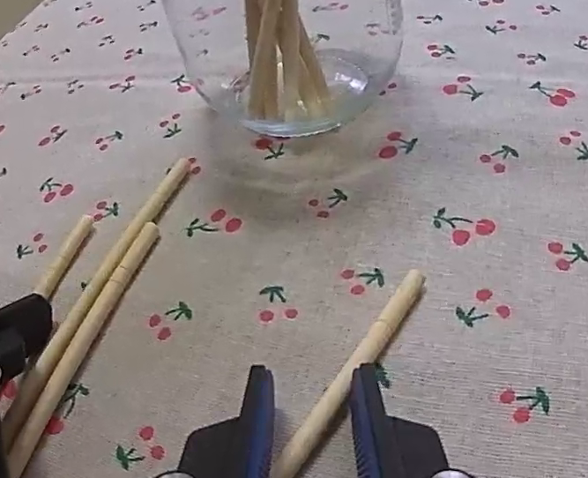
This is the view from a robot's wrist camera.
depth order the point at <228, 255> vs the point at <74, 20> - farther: The point at <74, 20>
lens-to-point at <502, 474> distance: 10.8 cm
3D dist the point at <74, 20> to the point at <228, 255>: 25.3 cm
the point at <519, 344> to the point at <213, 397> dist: 8.1 cm
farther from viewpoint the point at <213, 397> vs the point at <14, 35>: The point at <14, 35>
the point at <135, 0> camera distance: 32.4 cm
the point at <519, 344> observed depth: 12.9 cm
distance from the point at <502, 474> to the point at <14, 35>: 39.1 cm
